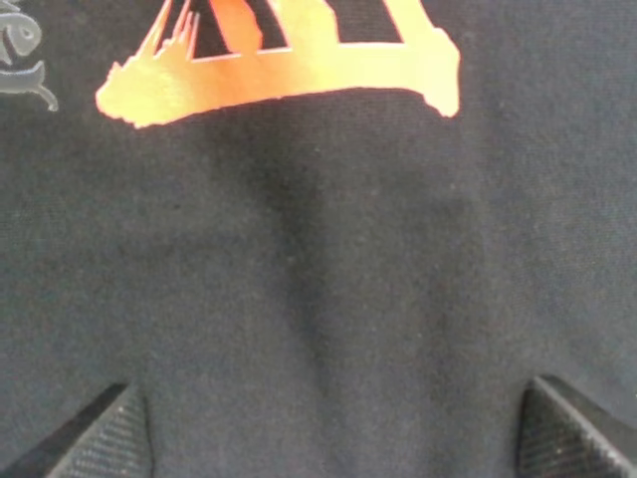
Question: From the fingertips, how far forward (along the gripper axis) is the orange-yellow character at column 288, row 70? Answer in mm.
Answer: ~32 mm

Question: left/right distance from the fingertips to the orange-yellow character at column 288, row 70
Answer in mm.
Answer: left 8 mm

